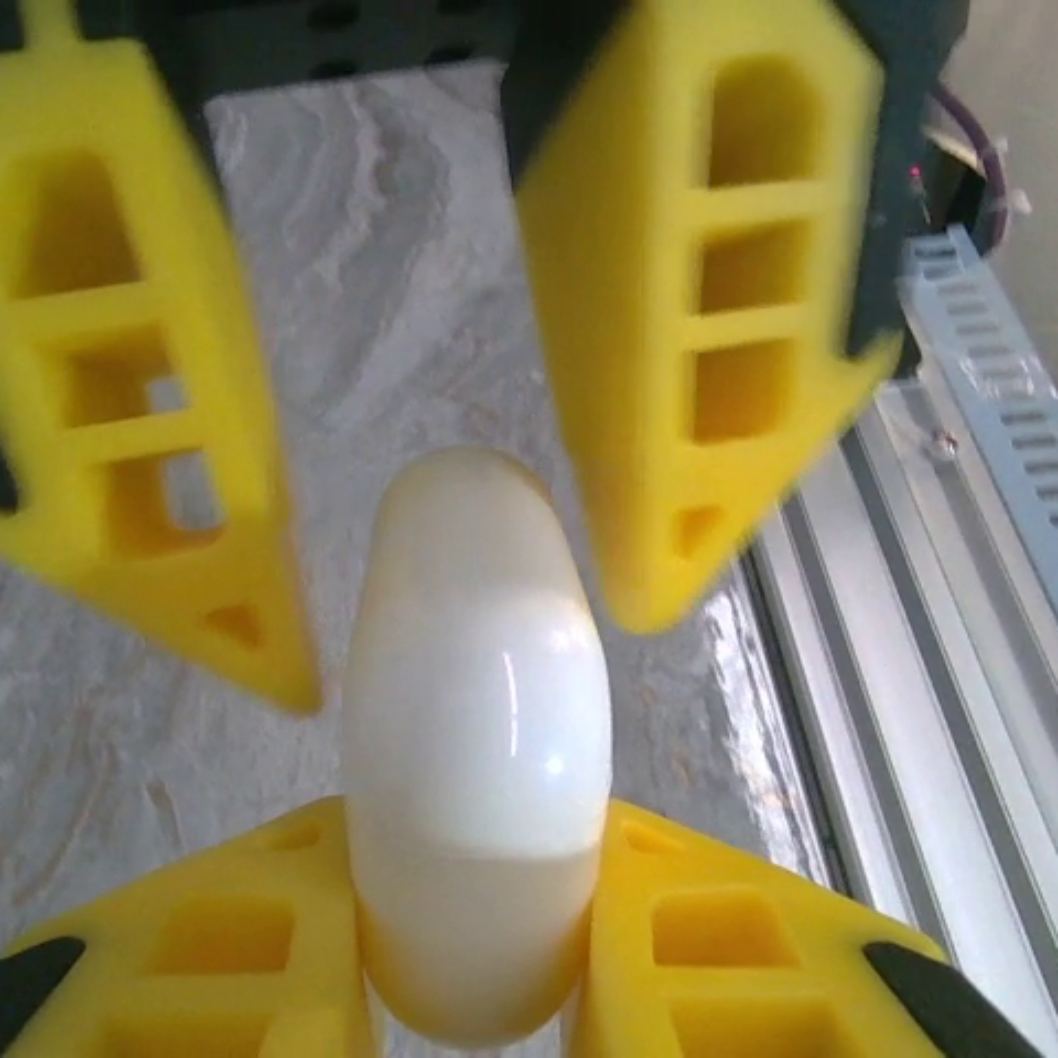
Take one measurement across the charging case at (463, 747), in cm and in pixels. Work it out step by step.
Physical size ~ 2.1 cm
Edges: (342, 747), (611, 747)
Size in pixels = 611 - 342 = 269 px
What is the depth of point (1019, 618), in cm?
28.2
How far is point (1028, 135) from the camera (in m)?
0.390
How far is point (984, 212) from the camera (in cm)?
36.0
